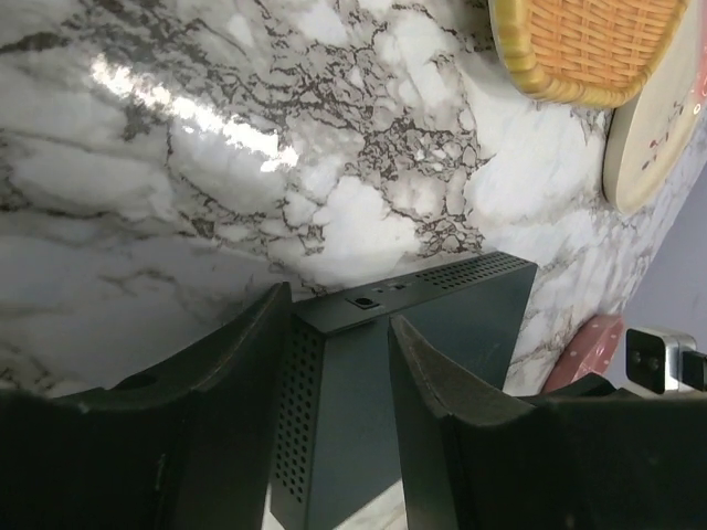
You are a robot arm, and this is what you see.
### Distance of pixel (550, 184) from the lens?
27.4 centimetres.

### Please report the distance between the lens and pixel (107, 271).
10.9 centimetres.

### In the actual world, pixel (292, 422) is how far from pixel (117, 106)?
11.5 centimetres.

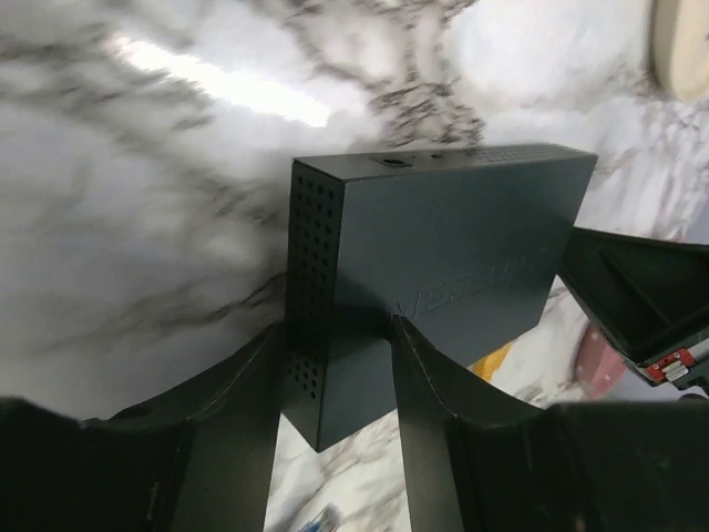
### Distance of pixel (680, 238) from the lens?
55.1 centimetres.

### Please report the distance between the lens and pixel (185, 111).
10.1 centimetres.

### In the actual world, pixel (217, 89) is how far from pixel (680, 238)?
63.3 centimetres.

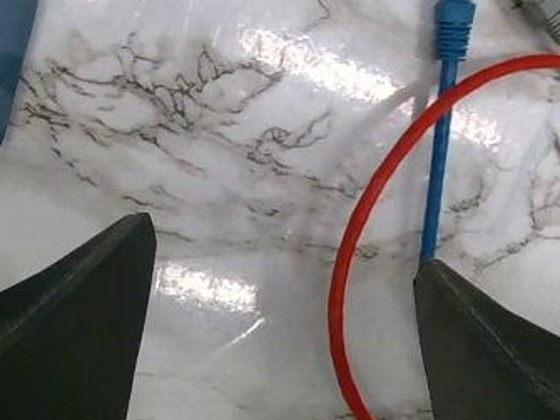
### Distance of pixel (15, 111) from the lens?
21.3 centimetres.

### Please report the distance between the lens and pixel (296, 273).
25.7 centimetres.

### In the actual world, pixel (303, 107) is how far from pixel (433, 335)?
12.9 centimetres.

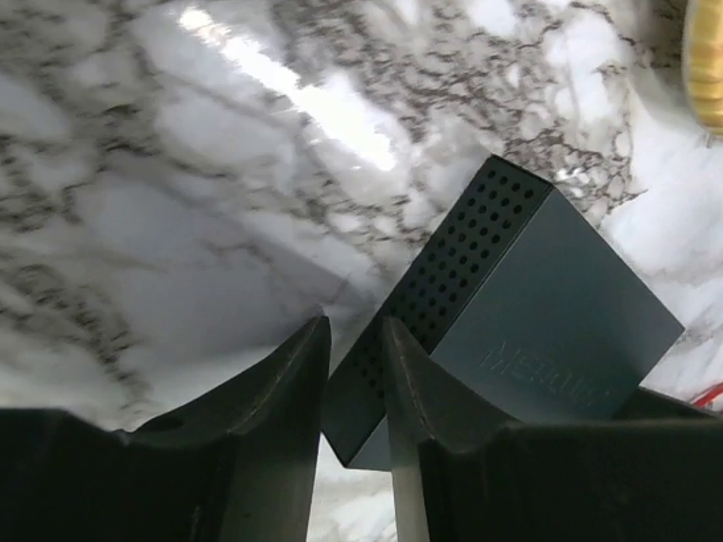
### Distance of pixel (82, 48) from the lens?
8.9 centimetres.

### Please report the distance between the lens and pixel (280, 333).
14.7 centimetres.

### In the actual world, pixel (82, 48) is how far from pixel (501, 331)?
12.6 centimetres.

